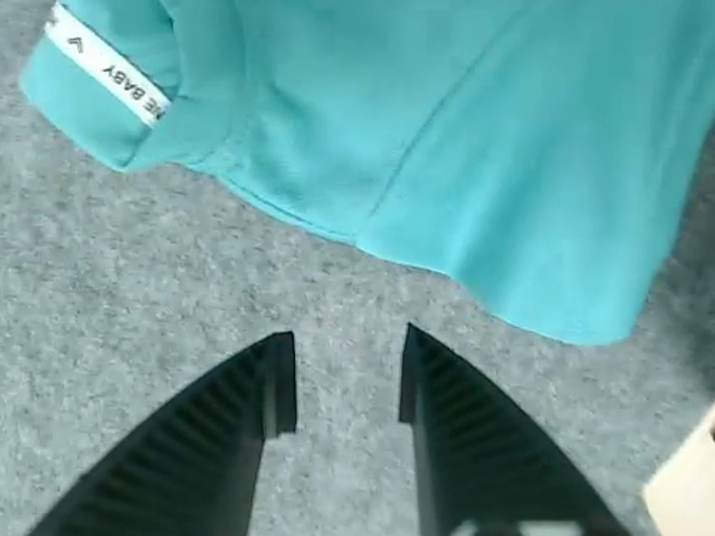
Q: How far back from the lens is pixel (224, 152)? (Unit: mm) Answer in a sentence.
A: Pixel (224, 152) lies at roughly 211mm from the camera.
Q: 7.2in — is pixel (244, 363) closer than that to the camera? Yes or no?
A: yes
